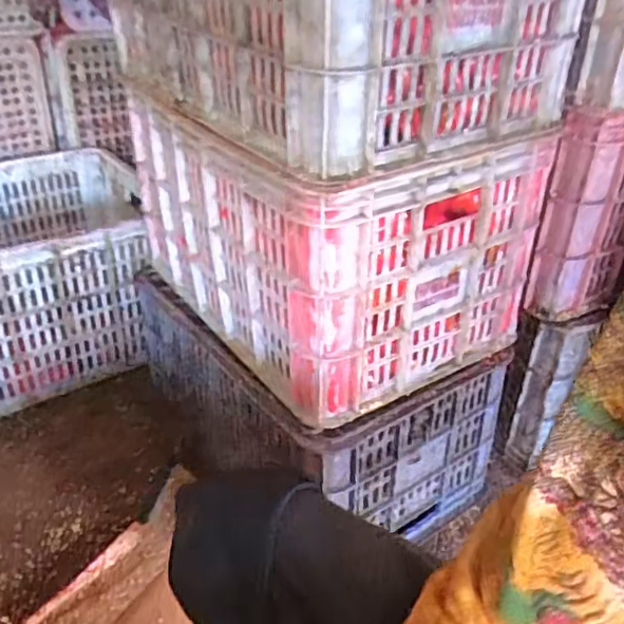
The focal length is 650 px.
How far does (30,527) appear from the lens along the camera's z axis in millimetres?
866

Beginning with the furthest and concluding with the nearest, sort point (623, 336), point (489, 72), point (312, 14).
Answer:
point (489, 72) → point (312, 14) → point (623, 336)

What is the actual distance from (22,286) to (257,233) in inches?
14.93

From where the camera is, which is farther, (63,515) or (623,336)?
(63,515)

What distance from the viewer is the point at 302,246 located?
0.597 meters

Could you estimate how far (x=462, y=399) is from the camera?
2.656ft

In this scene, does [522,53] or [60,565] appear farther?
[60,565]

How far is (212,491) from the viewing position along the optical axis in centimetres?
50.6

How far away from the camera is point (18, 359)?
0.908 meters

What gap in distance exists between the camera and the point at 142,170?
779 mm

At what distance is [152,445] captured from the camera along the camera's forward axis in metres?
0.947

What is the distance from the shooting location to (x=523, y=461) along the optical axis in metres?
0.968

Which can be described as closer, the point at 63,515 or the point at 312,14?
the point at 312,14

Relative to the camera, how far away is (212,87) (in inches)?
23.56

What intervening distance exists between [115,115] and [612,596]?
0.877 m

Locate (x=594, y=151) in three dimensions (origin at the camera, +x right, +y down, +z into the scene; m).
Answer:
(0.327, -0.185, 0.751)

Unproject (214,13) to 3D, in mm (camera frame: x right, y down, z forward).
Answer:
(-82, -253, 561)

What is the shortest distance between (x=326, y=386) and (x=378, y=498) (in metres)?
0.192

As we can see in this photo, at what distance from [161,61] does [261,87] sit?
0.458 ft

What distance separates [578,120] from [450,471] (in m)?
0.460

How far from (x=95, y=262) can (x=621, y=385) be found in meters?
0.737

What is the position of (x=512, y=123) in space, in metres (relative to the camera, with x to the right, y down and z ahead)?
(0.203, -0.191, 0.661)

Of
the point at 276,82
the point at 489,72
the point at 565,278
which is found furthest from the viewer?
the point at 565,278
